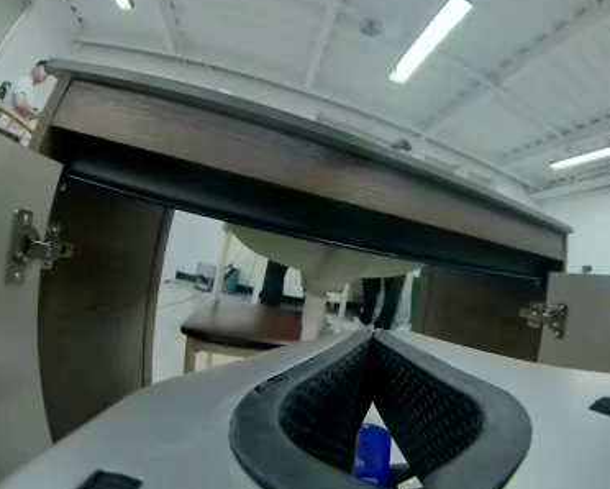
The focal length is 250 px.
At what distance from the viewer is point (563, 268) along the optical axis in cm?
27.9

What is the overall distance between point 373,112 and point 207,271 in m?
2.904

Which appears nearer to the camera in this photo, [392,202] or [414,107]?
[392,202]

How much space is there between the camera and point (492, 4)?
3.349 feet

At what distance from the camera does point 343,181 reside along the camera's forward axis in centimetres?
20.7

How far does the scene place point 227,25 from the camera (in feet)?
7.442

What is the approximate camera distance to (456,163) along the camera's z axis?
3286 mm

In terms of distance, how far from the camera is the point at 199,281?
2.733 m

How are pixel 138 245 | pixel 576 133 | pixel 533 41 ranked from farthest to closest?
1. pixel 576 133
2. pixel 533 41
3. pixel 138 245

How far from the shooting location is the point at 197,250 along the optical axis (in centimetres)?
282.8

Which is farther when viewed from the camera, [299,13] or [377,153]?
[299,13]

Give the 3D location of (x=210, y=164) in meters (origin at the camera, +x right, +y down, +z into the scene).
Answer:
(-0.075, -0.060, 0.187)

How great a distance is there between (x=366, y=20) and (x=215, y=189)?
8.537 feet

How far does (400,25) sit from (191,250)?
10.434 ft

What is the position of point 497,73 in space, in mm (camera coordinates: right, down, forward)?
(1904, -1747, 1658)

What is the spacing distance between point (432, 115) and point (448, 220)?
3500 millimetres

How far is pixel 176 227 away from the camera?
278.4cm

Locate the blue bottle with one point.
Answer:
[373,453]
